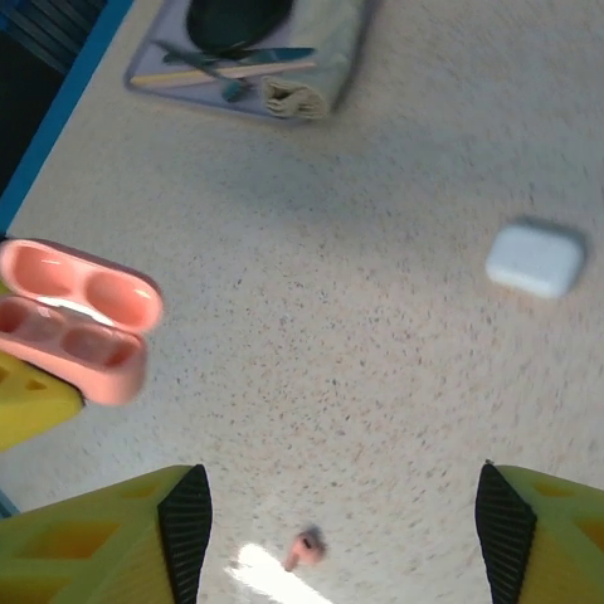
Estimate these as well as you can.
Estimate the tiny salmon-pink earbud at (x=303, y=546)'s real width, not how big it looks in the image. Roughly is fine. 3 cm wide.
